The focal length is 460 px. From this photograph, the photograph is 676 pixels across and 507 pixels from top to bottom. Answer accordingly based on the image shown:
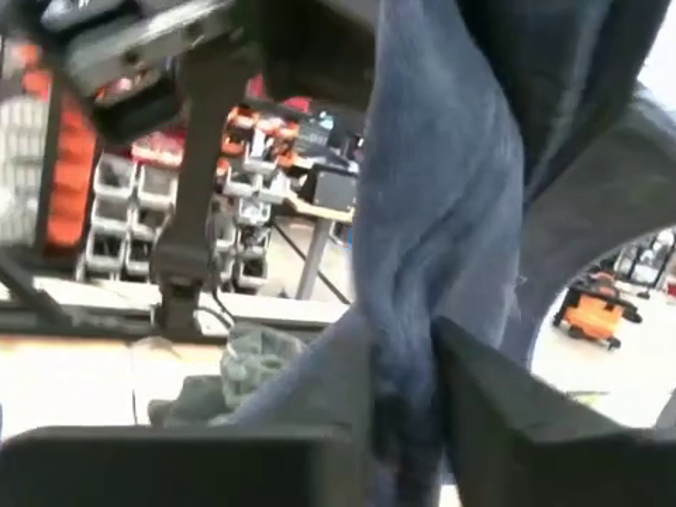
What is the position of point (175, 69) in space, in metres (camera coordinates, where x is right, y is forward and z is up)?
(-0.048, 0.136, 0.055)

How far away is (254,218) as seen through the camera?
85.80 inches

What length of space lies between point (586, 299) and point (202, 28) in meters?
4.198

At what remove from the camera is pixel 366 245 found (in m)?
0.091

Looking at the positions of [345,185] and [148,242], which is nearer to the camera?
[148,242]

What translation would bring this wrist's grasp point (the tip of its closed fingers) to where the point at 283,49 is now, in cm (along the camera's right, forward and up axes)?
(-3.2, 3.6, 8.4)

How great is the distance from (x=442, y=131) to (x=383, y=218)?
0.022 m

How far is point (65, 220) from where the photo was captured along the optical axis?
2246mm

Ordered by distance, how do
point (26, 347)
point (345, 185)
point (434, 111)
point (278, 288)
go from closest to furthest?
1. point (434, 111)
2. point (26, 347)
3. point (345, 185)
4. point (278, 288)

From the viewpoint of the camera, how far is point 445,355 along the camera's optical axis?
0.089 metres

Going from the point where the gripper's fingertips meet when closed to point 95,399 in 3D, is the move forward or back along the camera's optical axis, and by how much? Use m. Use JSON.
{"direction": "forward", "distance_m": 0.372}

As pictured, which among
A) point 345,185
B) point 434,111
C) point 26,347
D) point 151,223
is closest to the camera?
point 434,111

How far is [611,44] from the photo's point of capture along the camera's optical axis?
0.092 meters

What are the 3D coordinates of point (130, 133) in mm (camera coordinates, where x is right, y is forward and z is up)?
(-61, 134, 35)

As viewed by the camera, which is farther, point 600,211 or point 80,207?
point 80,207

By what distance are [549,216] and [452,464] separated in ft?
0.220

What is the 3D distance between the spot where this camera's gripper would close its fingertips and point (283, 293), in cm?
278.4

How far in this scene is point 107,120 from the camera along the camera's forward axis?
0.129 metres

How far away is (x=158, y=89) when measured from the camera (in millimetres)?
138

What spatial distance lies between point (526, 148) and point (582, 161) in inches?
0.67

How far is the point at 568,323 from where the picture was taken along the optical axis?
381.9 cm

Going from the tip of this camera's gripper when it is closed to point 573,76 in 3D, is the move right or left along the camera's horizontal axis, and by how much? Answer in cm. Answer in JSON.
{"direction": "right", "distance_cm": 3.6}

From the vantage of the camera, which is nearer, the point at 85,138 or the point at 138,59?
the point at 138,59

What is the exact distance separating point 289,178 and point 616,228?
7.553 ft

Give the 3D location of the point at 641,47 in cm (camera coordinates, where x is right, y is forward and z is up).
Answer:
(6.3, 9.0, 4.3)

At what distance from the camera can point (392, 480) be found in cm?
9.0
